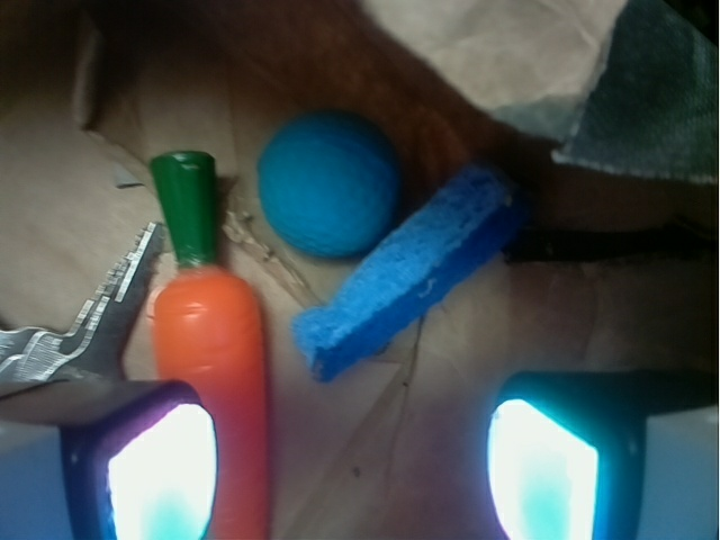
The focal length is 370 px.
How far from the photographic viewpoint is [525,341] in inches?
5.03

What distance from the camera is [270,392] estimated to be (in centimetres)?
12.3

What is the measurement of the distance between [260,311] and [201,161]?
50 millimetres

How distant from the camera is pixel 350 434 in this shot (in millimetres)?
126

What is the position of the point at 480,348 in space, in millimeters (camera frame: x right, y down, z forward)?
(49, 26, 130)

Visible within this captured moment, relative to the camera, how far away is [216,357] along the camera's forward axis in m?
0.098

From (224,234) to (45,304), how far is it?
2.39 inches

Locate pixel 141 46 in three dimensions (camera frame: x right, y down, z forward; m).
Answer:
(-0.070, -0.080, 0.122)

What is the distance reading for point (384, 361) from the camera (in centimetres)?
13.1

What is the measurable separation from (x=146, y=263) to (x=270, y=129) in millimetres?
62

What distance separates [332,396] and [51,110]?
137 mm

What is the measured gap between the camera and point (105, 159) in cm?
11.9

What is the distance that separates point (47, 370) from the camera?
0.108 meters

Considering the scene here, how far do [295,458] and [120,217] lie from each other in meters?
0.098

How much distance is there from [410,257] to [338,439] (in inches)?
2.75

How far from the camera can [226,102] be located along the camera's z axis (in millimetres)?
128

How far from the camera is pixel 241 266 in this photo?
0.124 m

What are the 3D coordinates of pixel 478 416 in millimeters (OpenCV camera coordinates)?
(50, 51, 133)
